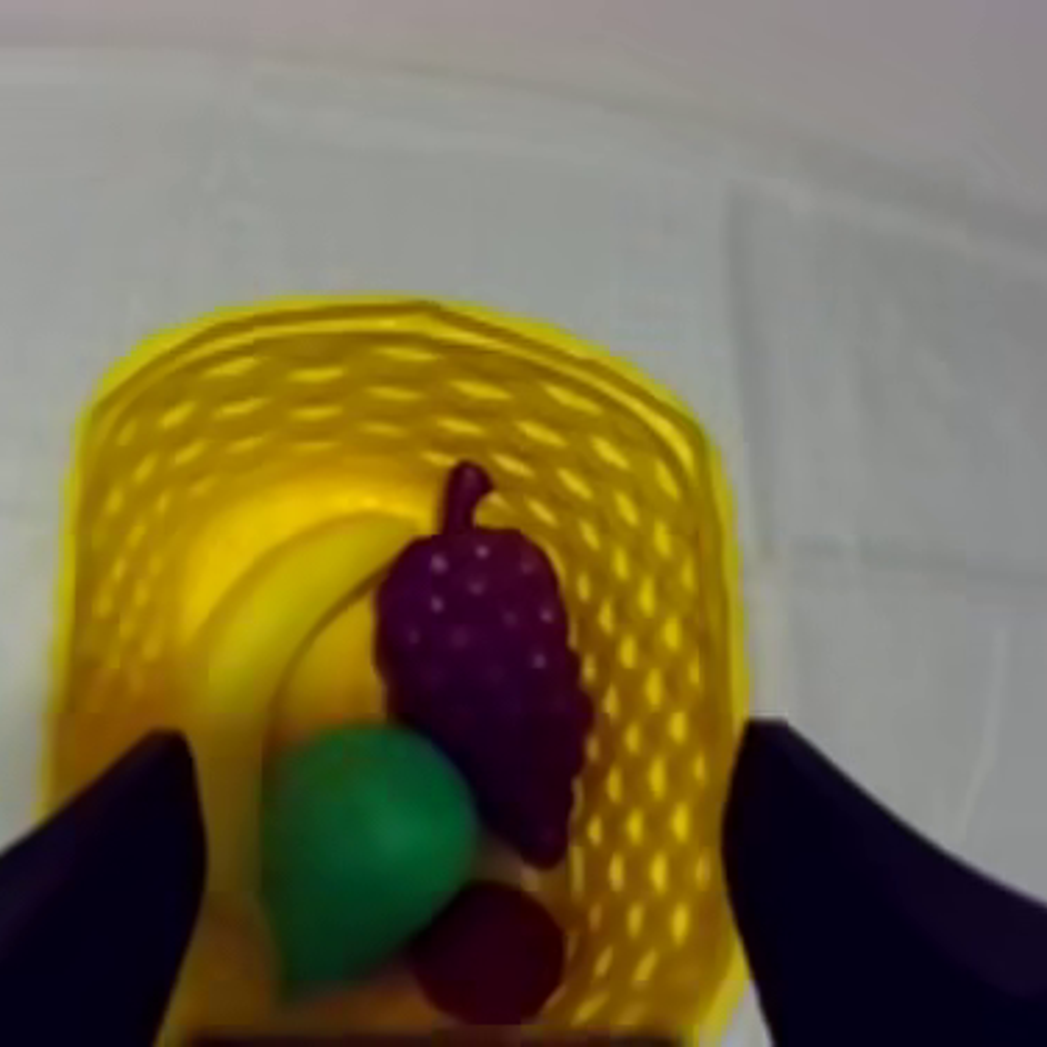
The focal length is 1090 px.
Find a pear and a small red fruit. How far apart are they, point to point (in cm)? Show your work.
Pear: at (363, 839), depth ≈ 27.7 cm
Small red fruit: at (491, 956), depth ≈ 29.1 cm
Difference in the image plane ≈ 5.2 cm
Depth difference = 29.1 - 27.7 = 1.4 cm
Distance = √(difference in the image plane² + depth difference²) = √(5.2² + 1.4²) = 5.4 cm
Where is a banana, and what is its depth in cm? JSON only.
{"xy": [279, 627], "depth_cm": 34.8}
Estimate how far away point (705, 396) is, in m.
0.432
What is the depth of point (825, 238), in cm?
48.2
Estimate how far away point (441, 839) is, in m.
0.283
